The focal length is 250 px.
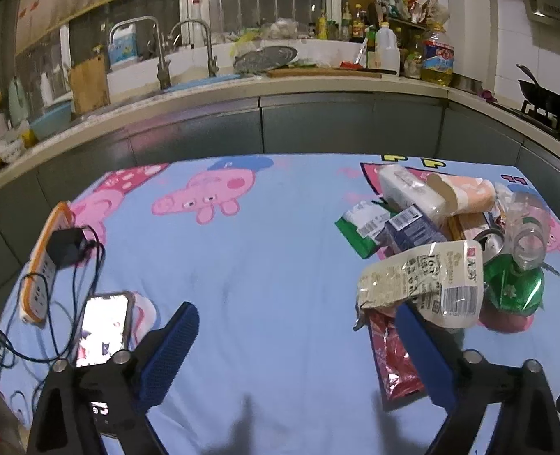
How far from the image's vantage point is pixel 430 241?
0.698 ft

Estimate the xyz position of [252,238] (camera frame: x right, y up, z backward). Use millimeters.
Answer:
(-34, -13, -315)

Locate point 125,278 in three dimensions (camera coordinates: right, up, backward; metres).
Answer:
(-0.202, -0.065, -0.278)

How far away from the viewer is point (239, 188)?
0.409 m

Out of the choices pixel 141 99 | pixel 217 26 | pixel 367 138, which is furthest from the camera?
pixel 217 26

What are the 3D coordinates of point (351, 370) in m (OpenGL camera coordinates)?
(0.060, -0.122, -0.185)

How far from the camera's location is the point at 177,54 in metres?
0.872

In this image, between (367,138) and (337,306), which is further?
(367,138)

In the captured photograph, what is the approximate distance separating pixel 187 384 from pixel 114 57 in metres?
1.293

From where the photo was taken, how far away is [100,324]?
22.0cm

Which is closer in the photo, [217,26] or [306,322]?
[306,322]

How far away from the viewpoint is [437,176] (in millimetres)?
276

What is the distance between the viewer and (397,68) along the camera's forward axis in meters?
0.848

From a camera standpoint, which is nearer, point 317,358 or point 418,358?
point 418,358

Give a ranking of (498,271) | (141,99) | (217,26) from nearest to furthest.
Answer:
(498,271)
(141,99)
(217,26)

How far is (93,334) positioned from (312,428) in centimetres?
24.9

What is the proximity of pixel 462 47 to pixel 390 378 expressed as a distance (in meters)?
1.583

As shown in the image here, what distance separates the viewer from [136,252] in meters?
0.312

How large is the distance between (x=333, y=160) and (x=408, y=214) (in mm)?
253

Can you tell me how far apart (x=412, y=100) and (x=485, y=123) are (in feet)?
0.976

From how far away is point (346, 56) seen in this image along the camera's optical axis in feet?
3.274

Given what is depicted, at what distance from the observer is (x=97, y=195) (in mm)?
466

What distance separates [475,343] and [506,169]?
0.496m
